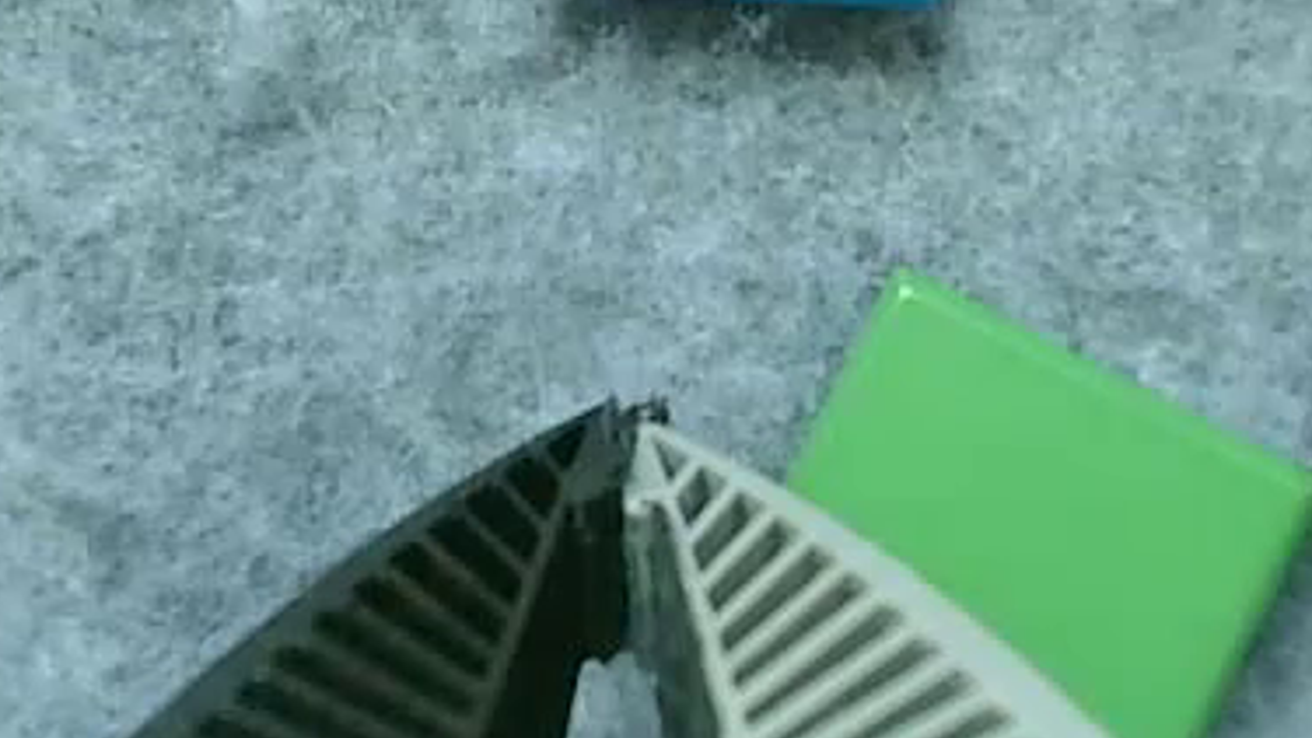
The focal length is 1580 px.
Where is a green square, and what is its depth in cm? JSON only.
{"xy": [1121, 536], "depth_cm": 11.8}
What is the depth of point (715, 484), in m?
0.118
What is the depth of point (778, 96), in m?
0.133
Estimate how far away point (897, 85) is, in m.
0.131
